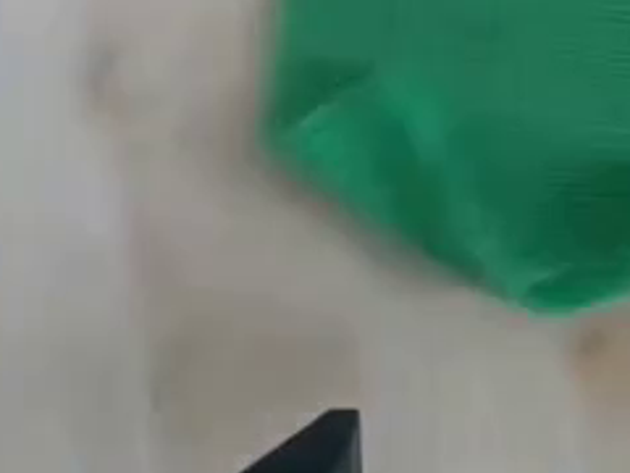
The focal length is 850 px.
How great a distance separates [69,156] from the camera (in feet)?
0.466

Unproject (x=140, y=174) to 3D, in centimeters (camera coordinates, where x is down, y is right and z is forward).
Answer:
(-0.9, -2.7, 14.1)

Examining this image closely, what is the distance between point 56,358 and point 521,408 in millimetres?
76

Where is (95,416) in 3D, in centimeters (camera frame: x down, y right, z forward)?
(2.9, -3.5, 14.3)

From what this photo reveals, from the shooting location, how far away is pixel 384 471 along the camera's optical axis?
0.452 ft

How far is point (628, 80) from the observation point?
0.427ft

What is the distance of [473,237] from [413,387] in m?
0.026

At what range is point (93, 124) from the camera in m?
0.141

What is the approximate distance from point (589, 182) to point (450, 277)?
1.05 inches

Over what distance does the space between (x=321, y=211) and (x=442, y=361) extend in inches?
1.21

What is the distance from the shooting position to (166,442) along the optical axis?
5.59 inches

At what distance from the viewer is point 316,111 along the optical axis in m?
0.137

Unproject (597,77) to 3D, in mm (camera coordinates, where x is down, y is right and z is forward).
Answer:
(-25, 44, 131)

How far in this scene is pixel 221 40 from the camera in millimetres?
138

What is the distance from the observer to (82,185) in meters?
0.142

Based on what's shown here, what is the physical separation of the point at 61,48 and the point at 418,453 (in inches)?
3.35

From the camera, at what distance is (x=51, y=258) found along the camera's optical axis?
0.470 ft
